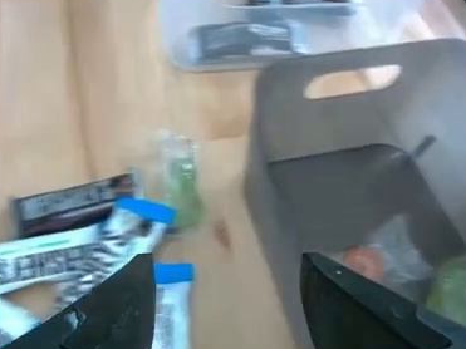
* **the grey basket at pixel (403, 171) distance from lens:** 270 millimeters.
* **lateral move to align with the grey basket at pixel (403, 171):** Right by 125 millimeters.
